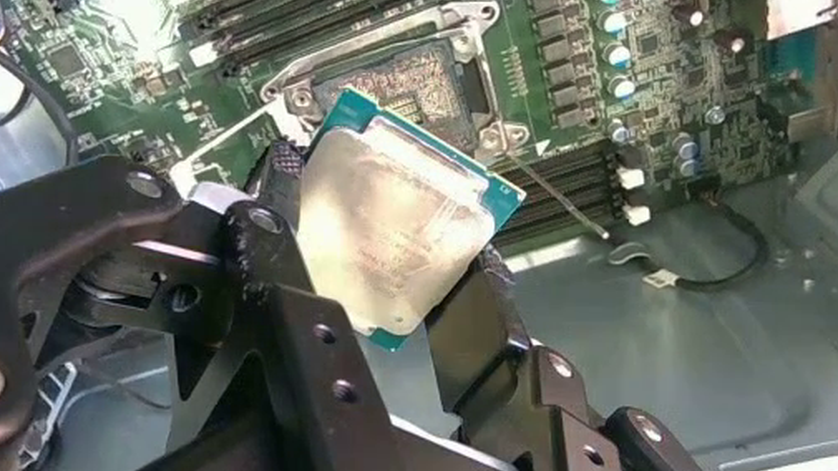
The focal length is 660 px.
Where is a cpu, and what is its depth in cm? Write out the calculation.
Pixel: (395, 226)
Edge pixels: (303, 175), (462, 274)
Size in the image = sqrt((462 - 303)^2 + (274 - 175)^2) = 187 px
True size ≈ 4.2 cm
Distance from the camera = focal length * true size / size in the image = 660 * 4.2 / 187 = 14.8 cm
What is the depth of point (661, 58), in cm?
26.8
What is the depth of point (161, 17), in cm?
26.3
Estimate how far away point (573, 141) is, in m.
0.290
